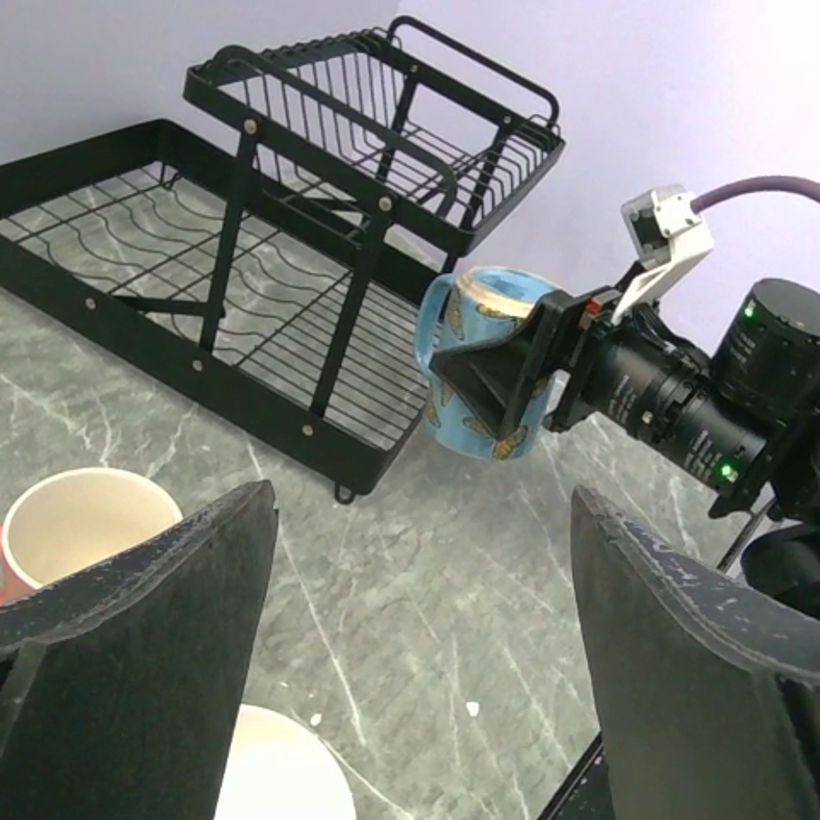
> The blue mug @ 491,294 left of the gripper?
No.
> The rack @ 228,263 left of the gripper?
Yes.
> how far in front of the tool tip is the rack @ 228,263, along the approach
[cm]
Still 31.3 cm.
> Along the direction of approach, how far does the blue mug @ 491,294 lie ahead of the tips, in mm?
About 281 mm.
